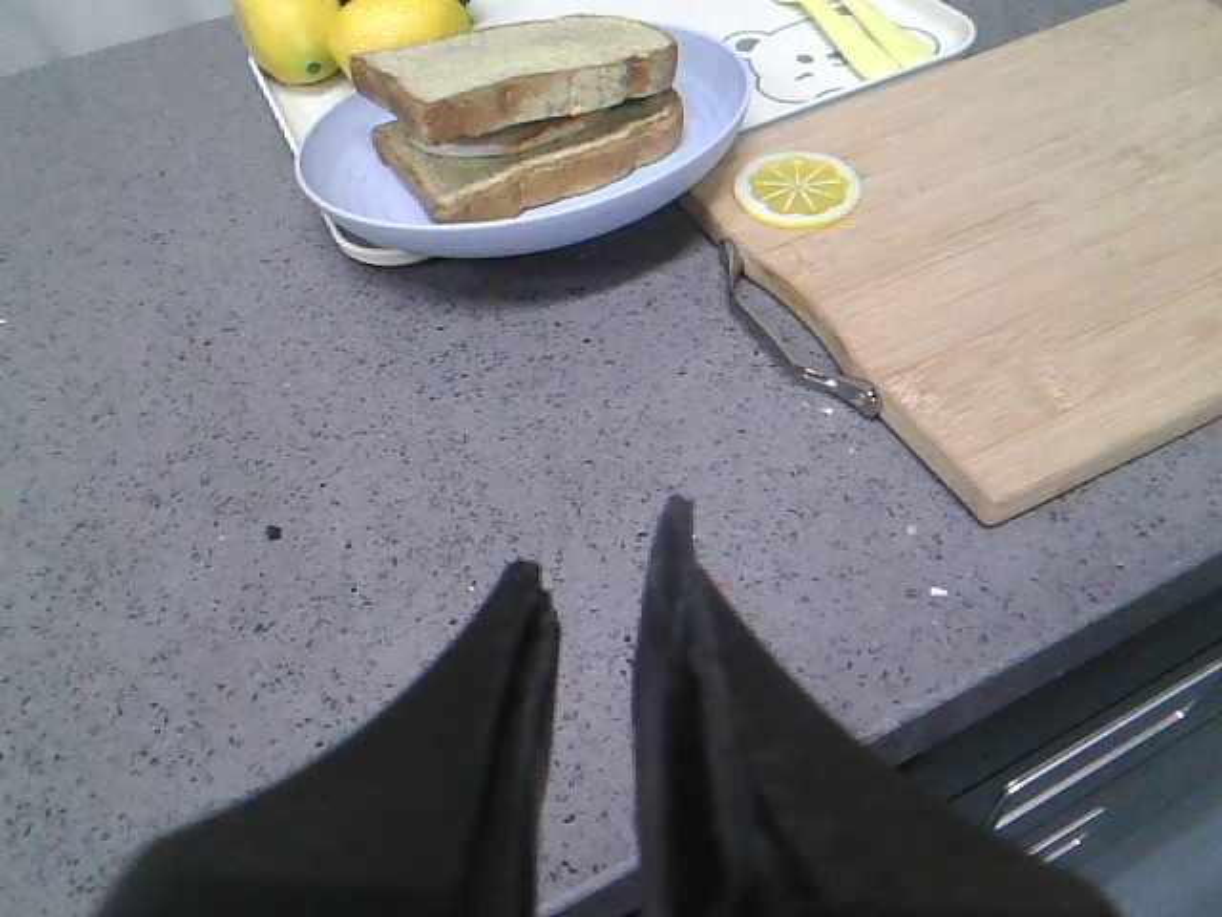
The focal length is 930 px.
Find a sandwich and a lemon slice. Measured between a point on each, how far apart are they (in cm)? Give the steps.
Sandwich: pixel (520, 115), depth ~ 40.6 cm
Lemon slice: pixel (795, 190), depth ~ 43.8 cm
Offset across the image ~ 12.7 cm
Depth offset = 43.8 - 40.6 = 3.2 cm
Straight-line distance = sqrt(offset across the image**2 + depth offset**2) = sqrt(12.7**2 + 3.2**2) = 13.1 cm
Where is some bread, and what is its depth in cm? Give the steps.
Position in the image: (472, 85)
Edges: (379, 103), (674, 42)
Span in the image = sqrt((674 - 379)**2 + (103 - 42)**2) = 301 px
True span ~ 13.8 cm
Depth = focal length * true span / span in the image = 930 * 13.8 / 301 = 42.6 cm
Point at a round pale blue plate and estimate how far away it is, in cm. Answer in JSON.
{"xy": [340, 172], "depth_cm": 47.5}
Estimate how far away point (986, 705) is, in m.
0.305
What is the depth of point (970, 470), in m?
0.326
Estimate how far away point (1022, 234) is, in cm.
40.8
